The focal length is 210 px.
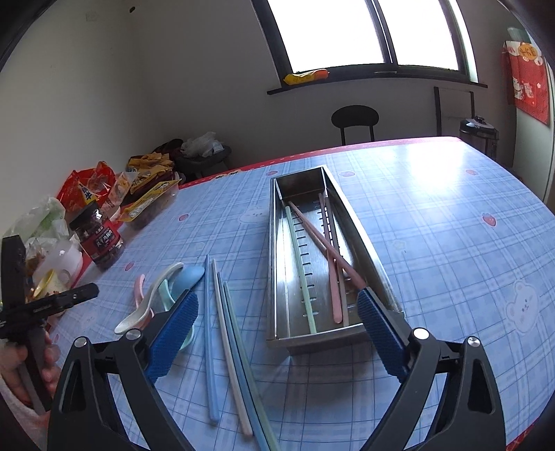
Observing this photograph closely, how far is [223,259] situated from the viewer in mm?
287

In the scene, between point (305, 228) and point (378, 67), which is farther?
point (378, 67)

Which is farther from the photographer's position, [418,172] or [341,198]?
[418,172]

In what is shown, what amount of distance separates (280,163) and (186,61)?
1.124m

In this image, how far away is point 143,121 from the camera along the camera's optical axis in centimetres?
102.6

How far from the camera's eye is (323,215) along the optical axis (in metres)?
0.301

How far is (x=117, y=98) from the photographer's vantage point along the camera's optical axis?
793 mm

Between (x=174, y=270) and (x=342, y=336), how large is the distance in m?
0.244

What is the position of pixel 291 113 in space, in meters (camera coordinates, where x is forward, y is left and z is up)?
(1.091, -0.090, 0.672)

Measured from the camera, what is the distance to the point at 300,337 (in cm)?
13.1

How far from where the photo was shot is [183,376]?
0.159 meters

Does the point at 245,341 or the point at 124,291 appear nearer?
the point at 245,341

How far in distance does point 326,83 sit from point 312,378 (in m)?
1.273

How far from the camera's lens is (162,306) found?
21.9cm

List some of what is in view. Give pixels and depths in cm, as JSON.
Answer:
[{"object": "spoons", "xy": [143, 307], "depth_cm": 21.6}, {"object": "steel tray", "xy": [347, 205], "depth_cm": 23.5}, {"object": "green chopstick", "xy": [302, 274], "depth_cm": 22.4}]

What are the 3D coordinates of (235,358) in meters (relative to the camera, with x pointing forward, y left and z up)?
(0.166, 0.036, -0.116)

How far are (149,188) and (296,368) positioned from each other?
3.036ft

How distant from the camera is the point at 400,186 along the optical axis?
11.98 inches
